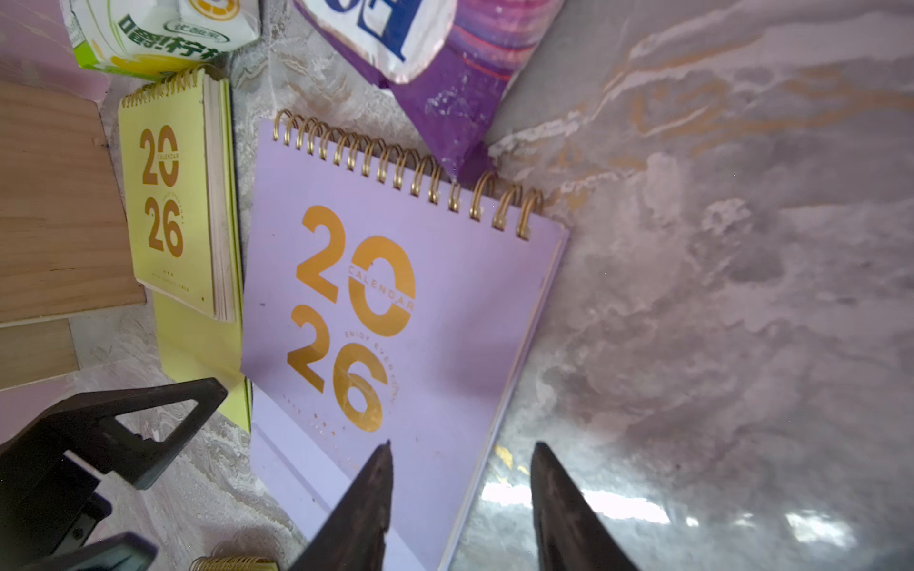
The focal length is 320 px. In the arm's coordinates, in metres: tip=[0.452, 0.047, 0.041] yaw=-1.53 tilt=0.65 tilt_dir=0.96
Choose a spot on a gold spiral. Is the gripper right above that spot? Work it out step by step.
Gold spiral: at (405, 171)
Spot straight below the gripper: (480, 439)
Offset right in the image ≈ -0.029 m
Offset up in the image ≈ 0.084 m
Image right, in the arm's axes = (cos(yaw), sin(yaw)) = (cos(-1.53), sin(-1.53)) = (0.041, -0.999)
Image up, in the arm's axes = (-sin(yaw), cos(yaw)) = (0.999, 0.041)
Move = offset right * image right + offset up * image up = -0.029 * (0.041, -0.999) + 0.084 * (0.999, 0.041) = (0.083, 0.032) m
Target = tip + move = (0.452, 0.047) + (0.083, 0.032) = (0.535, 0.079) m
Length of the move = sqrt(0.083^2 + 0.032^2) = 0.089 m
Lined up (within 0.02 m)? 0.089 >= 0.02, so no
